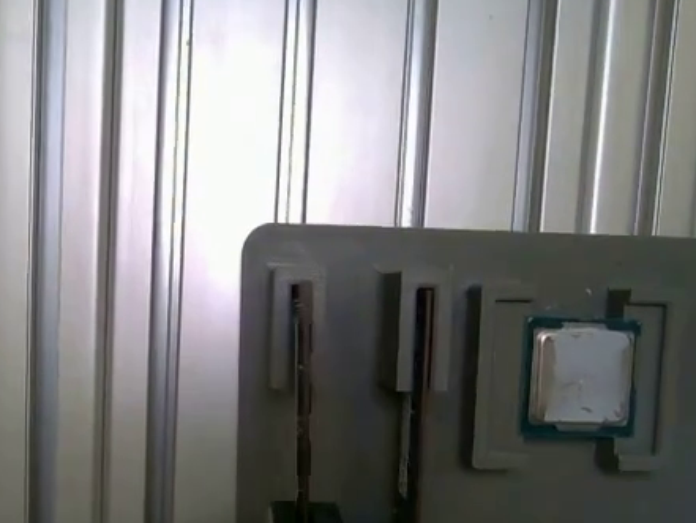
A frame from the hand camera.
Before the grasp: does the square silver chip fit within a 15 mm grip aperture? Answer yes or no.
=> No
